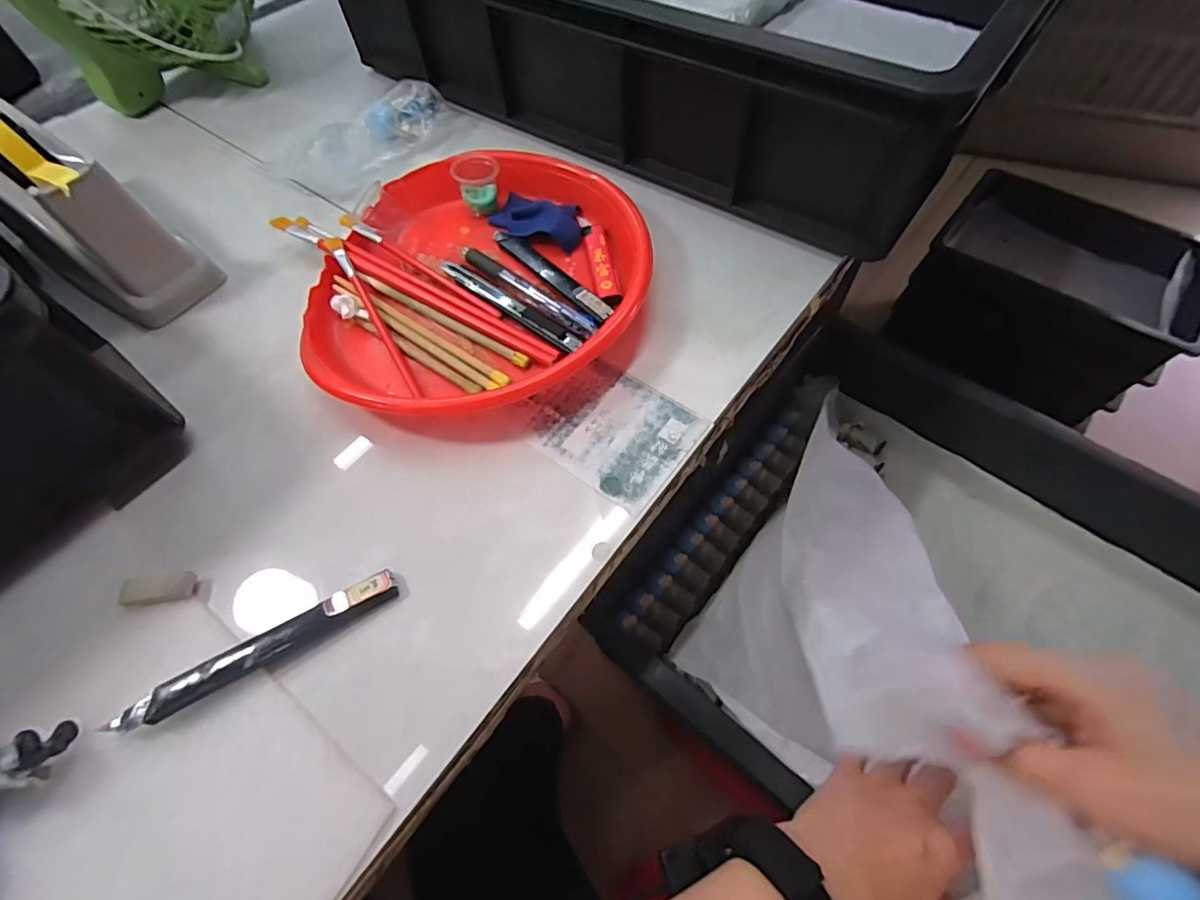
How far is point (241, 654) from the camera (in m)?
0.259
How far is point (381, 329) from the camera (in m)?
0.363
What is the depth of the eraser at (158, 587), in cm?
28.3
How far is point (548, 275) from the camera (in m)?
0.382
